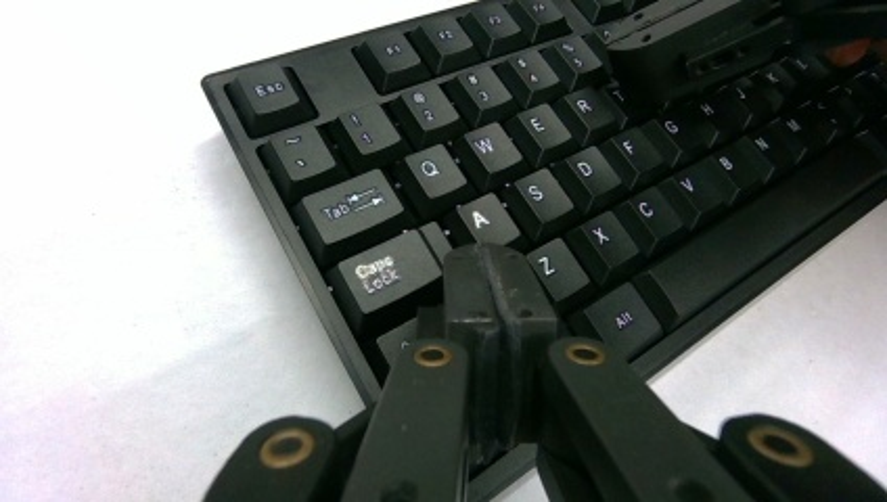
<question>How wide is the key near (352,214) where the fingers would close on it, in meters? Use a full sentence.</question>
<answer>A gripper closing on the key near (352,214) needs an opening of about 0.017m.</answer>
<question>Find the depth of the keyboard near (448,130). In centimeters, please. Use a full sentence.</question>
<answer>In camera coordinates, the keyboard near (448,130) has a depth of 12.8cm.</answer>
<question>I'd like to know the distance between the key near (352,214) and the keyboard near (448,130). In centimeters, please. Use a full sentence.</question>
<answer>The distance of the key near (352,214) from the keyboard near (448,130) is about 3.8cm.</answer>
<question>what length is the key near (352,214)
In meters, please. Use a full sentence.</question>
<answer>Measured along its longest side, the key near (352,214) is about 0.025m.</answer>
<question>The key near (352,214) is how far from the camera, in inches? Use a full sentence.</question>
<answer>In this image, the depth of the key near (352,214) is roughly 4.4in.</answer>
